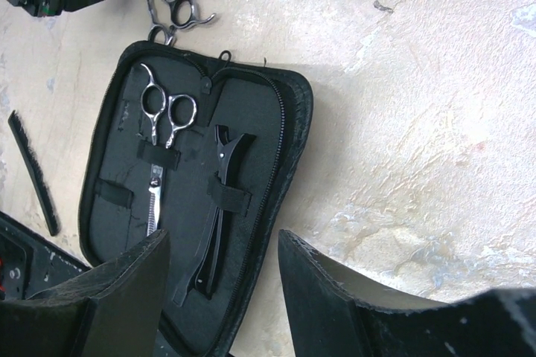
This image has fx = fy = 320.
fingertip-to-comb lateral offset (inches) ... left: 9
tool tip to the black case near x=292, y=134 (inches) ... 3
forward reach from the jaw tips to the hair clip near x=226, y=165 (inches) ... 3
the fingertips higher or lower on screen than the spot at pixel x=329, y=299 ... higher
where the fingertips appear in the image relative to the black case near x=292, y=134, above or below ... below
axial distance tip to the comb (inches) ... 8
